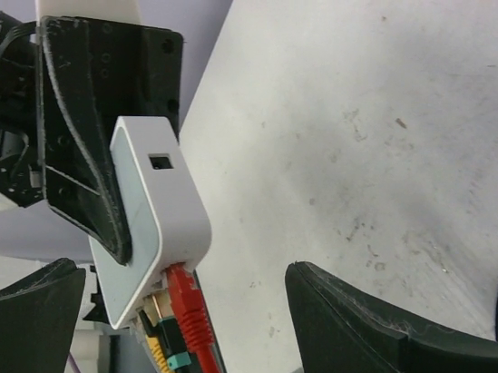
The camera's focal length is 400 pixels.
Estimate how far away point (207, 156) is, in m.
0.61
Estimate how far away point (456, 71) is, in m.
0.27
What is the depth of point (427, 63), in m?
0.29
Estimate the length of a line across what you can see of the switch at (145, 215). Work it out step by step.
Real size: about 7.2 cm
Endpoints: (120, 118), (161, 278)
Apparent size = sqrt((161 - 120)^2 + (278 - 118)^2) = 165 px
